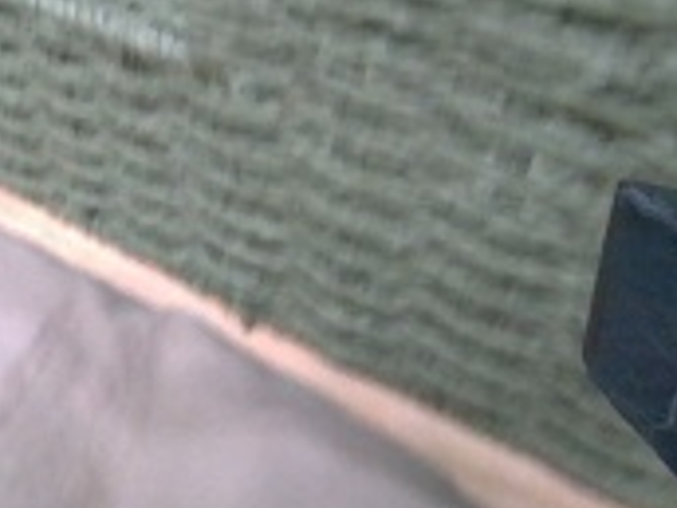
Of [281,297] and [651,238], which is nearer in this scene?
[651,238]

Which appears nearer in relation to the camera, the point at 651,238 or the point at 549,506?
the point at 651,238

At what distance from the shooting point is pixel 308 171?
0.531ft

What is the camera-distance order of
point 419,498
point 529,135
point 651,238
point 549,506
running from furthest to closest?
point 549,506
point 419,498
point 529,135
point 651,238

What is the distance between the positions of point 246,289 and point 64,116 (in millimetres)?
58

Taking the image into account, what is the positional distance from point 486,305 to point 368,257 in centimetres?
2.4

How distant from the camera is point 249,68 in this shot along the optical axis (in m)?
0.151

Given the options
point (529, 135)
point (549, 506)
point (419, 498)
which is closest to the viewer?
point (529, 135)

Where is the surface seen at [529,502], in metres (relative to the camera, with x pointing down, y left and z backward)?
(0.050, -0.037, -0.187)

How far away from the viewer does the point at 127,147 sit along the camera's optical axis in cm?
18.5

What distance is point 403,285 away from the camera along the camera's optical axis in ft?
0.561

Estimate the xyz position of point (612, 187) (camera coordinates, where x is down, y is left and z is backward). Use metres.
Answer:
(-0.010, -0.038, -0.133)

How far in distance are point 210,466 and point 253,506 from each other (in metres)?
0.013

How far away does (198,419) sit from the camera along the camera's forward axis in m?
0.190

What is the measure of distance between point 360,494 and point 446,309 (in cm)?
3.8

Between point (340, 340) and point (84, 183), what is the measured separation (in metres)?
0.073

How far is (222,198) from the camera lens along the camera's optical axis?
0.593 ft

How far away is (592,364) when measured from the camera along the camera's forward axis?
10.2 centimetres

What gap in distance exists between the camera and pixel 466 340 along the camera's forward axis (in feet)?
0.566

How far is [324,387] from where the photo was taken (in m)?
0.199

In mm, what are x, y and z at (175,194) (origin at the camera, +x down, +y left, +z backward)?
(-13, 37, -189)

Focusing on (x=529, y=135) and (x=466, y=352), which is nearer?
(x=529, y=135)
